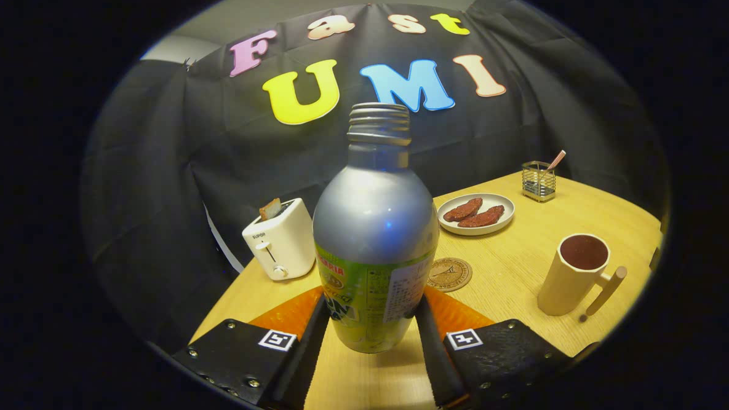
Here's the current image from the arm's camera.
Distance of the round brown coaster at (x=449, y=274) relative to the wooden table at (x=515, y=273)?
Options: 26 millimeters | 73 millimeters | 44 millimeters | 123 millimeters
123 millimeters
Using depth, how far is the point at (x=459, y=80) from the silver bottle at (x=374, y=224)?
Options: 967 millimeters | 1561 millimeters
967 millimeters
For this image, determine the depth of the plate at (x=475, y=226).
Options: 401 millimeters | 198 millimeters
401 millimeters
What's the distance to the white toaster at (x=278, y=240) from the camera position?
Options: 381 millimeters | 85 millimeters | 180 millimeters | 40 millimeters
381 millimeters
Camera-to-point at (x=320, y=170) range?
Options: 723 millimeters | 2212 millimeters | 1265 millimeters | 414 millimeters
723 millimeters
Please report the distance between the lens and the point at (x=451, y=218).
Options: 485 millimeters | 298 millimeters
485 millimeters
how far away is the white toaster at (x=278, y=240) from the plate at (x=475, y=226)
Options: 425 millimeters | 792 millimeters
425 millimeters
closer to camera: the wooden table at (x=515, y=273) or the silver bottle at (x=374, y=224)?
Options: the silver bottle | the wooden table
the silver bottle
